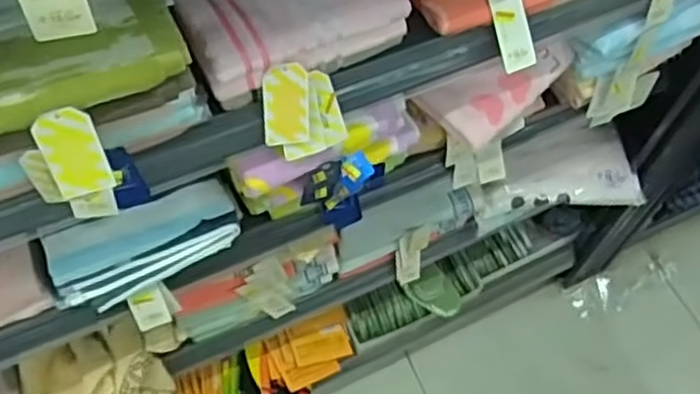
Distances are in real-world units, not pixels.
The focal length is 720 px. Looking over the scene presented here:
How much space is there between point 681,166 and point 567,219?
0.286m

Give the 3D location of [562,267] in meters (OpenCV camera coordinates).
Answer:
(0.460, 0.148, 1.554)

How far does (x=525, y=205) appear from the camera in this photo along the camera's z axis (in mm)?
1172

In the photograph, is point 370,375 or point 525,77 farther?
point 370,375

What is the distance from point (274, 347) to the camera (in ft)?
4.289

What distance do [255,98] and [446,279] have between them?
87.2 cm

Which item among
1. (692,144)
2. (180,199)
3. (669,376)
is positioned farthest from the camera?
(669,376)

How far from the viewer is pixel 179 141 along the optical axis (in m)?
0.636

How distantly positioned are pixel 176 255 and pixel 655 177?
86.0cm

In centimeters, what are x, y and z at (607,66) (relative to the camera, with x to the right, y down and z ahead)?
(31.4, -16.0, 84.7)

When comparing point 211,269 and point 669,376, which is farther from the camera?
point 669,376

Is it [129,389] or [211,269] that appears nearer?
[211,269]

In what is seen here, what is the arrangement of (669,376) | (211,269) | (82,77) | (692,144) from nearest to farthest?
(82,77)
(211,269)
(692,144)
(669,376)

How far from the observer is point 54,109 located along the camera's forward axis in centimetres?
50.0

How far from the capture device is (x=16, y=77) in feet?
1.584

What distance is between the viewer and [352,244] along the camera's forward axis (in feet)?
3.645

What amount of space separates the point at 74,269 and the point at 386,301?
0.736 meters

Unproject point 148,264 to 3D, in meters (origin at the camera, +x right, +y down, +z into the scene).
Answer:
(-0.214, 0.069, 0.794)

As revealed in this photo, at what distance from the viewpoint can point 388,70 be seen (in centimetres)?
69.5

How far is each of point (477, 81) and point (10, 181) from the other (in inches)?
19.46

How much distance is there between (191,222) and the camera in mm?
790

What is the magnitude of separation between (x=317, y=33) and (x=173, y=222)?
297mm

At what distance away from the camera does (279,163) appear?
0.694 meters
